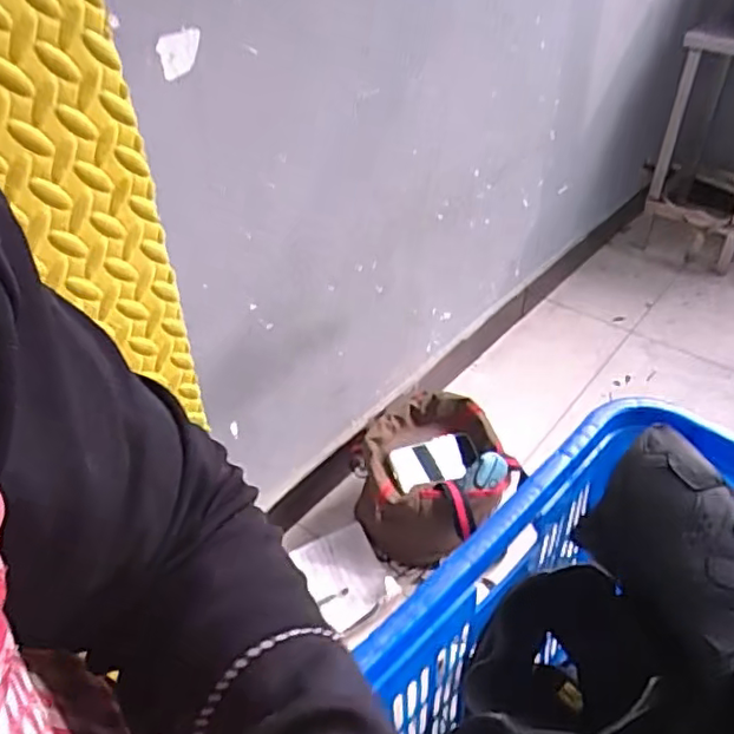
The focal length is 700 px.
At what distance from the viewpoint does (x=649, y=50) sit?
1.571 meters

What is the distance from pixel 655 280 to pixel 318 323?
1.044m

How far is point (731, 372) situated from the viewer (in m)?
1.371

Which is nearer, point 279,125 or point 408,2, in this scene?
point 279,125

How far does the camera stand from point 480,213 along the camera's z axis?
120.0cm

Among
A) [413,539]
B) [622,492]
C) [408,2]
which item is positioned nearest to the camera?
[622,492]

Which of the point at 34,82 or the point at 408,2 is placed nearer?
the point at 34,82

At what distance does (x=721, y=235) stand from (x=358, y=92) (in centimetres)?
121.1

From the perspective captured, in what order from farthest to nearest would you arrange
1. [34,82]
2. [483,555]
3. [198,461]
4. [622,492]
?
[622,492] → [483,555] → [34,82] → [198,461]

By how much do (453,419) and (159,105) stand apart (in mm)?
643

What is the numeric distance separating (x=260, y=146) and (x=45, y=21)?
343 mm

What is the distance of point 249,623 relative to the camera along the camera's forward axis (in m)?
0.289

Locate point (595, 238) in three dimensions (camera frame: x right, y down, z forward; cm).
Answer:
(56.1, -31.4, 172.4)

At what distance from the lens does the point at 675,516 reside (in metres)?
0.638

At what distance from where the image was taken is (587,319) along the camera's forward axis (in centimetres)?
151.8

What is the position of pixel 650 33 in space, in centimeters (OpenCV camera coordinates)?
(62.3, -73.1, 154.1)

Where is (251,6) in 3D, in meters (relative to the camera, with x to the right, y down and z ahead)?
(-0.106, -0.333, 0.648)

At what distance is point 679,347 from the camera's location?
4.832ft

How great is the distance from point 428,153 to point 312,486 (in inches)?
21.09

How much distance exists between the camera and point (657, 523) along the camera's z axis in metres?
0.643

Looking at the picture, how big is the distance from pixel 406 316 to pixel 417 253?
0.353ft

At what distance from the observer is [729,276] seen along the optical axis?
1.690m

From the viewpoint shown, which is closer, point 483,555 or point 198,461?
point 198,461
